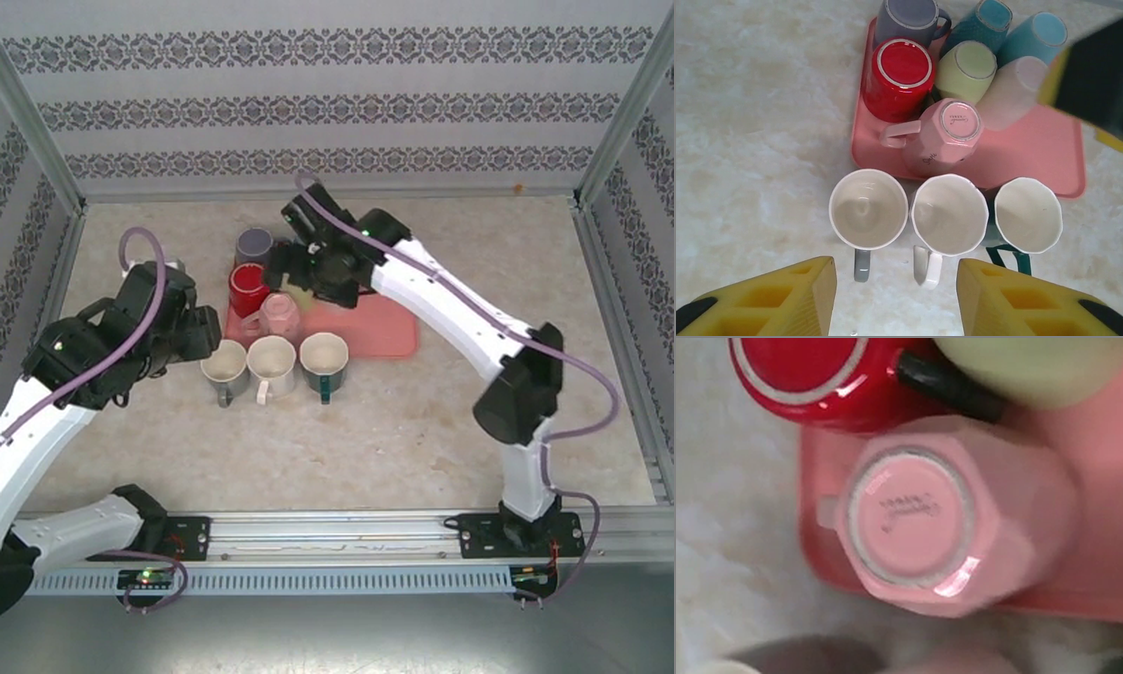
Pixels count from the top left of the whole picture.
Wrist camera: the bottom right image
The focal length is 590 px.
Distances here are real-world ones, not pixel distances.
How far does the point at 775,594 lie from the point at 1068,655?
7.09 inches

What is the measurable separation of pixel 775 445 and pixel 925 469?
188 mm

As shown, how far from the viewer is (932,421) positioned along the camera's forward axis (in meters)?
0.22

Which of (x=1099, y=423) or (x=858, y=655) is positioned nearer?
(x=1099, y=423)

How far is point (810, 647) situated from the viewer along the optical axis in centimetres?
29.7

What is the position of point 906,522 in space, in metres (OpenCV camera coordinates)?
(0.003, 0.006, 0.205)

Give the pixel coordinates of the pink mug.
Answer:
(938, 524)

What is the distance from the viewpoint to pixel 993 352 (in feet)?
0.69

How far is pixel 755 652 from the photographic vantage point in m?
0.27

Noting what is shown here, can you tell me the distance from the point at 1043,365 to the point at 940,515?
7.3cm

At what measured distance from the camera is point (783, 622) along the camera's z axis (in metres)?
0.37

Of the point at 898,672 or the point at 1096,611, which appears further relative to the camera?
the point at 1096,611

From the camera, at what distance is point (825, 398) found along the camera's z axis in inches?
9.69

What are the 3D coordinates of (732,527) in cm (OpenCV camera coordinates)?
(-10.6, 1.4, 38.2)

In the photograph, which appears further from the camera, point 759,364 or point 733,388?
point 733,388

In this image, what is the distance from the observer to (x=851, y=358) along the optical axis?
239mm

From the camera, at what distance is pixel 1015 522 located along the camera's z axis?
0.20 metres

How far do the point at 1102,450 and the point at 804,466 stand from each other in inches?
6.51
